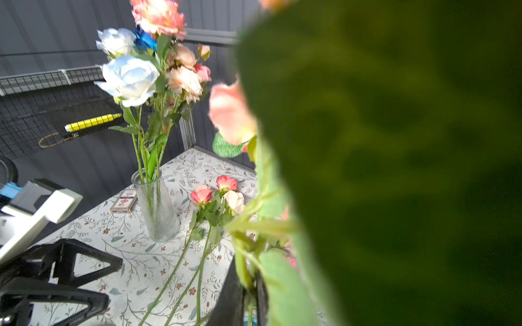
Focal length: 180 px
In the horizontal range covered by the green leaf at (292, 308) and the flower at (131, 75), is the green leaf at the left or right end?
right
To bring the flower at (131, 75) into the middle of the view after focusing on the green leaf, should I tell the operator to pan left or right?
left
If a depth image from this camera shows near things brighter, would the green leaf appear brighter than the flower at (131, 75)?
yes
